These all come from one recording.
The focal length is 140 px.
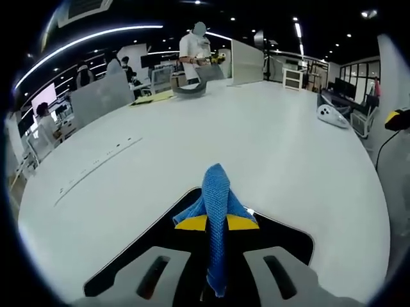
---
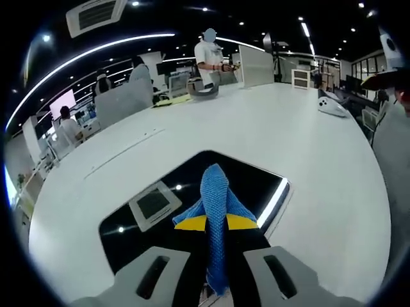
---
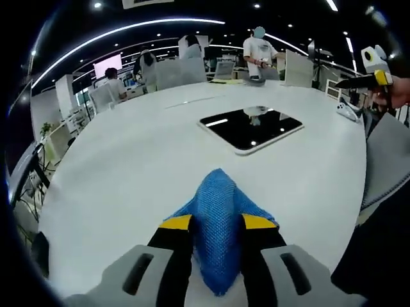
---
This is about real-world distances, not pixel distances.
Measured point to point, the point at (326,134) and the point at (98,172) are 20.7 in apart.
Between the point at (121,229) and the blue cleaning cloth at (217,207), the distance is 4.7 in.
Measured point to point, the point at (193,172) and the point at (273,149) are 5.5 in apart.
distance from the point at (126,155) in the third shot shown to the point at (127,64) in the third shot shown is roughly 261.1 in
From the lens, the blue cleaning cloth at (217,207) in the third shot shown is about 4.2 in away.
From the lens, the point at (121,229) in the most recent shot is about 4.5 in away.
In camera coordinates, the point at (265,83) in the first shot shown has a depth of 44.2 in.
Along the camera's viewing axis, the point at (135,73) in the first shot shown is 136.0 in out.
